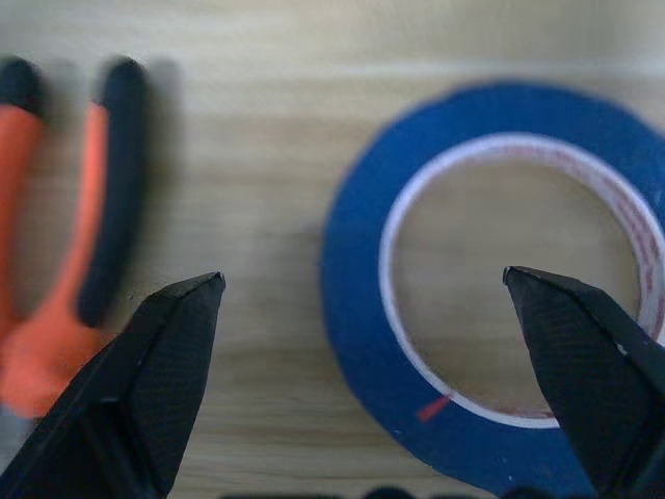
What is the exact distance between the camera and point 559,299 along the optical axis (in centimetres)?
8.1

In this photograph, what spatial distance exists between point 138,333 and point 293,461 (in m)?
0.07

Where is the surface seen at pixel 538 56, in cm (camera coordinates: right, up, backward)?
(7.1, 6.5, -13.6)

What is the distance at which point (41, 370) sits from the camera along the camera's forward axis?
11.0cm

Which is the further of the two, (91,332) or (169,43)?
(169,43)

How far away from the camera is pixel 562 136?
127mm

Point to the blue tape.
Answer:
(364,323)

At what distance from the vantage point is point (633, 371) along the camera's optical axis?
6.2 cm

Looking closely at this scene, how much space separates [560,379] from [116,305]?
12.0 centimetres

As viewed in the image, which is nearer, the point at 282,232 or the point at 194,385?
the point at 194,385

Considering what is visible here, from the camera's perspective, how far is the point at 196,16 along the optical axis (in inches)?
5.60

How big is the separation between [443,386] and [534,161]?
0.08m

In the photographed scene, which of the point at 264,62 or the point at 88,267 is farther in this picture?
the point at 264,62

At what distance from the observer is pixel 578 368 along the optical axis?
7.4cm

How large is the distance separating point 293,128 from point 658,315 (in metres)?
0.12

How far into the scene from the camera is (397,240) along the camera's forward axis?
127 mm

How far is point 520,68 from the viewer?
13.5cm

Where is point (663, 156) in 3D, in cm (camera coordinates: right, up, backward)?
(10.3, 2.9, -12.5)
